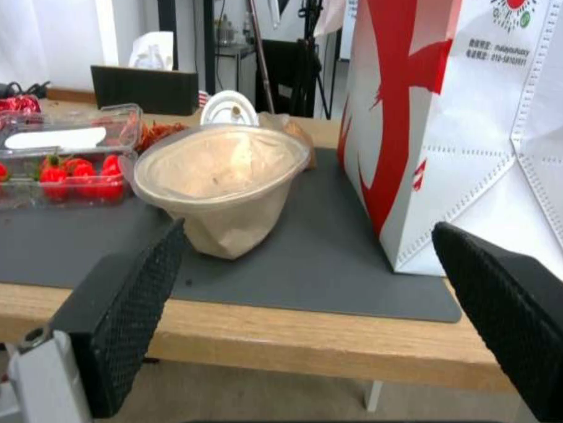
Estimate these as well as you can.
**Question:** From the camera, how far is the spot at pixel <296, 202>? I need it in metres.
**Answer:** 0.399 metres

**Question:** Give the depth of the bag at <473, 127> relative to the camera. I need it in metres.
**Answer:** 0.242 metres

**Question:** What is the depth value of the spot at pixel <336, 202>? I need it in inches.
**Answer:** 15.9 inches

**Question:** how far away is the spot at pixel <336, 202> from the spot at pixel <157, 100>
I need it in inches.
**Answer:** 21.1 inches

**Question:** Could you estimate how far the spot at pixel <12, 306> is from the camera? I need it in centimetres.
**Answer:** 22.3 centimetres

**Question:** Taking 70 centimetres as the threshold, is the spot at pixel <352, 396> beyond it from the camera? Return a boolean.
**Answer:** true

